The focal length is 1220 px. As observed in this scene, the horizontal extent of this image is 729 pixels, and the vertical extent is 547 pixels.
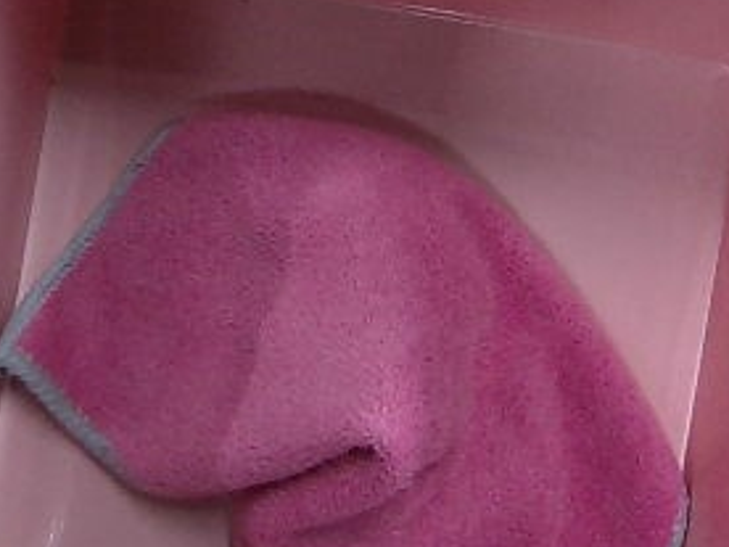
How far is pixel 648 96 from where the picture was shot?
15.85 inches

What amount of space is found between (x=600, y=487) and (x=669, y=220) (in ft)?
0.29

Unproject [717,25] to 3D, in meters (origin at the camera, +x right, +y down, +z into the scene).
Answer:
(0.103, -0.072, 0.355)

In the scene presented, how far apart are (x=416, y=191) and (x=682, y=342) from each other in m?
0.11

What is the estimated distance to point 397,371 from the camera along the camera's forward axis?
14.50 inches

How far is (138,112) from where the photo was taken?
0.40 metres

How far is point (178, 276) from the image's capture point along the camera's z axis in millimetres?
391

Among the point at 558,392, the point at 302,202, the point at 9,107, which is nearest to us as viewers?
the point at 9,107

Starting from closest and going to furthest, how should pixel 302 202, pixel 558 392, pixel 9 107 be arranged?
pixel 9 107, pixel 302 202, pixel 558 392

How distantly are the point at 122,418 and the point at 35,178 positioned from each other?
0.08m

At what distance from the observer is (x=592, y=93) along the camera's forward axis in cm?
40.2

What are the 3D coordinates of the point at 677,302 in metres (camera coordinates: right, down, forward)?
(0.104, 0.009, 0.412)

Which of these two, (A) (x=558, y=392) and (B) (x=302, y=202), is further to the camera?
(A) (x=558, y=392)

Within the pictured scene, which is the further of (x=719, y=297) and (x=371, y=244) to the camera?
(x=719, y=297)

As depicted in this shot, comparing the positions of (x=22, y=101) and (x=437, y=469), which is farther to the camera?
(x=437, y=469)

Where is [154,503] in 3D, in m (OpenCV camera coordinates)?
(-0.069, 0.075, 0.410)

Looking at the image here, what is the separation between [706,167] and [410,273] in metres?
0.11

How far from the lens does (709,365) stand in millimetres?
407

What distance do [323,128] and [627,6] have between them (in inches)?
3.93

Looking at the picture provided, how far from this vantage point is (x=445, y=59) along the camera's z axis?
39.9cm

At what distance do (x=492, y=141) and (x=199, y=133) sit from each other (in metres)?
0.10

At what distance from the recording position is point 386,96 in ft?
1.31

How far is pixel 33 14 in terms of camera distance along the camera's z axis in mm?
357
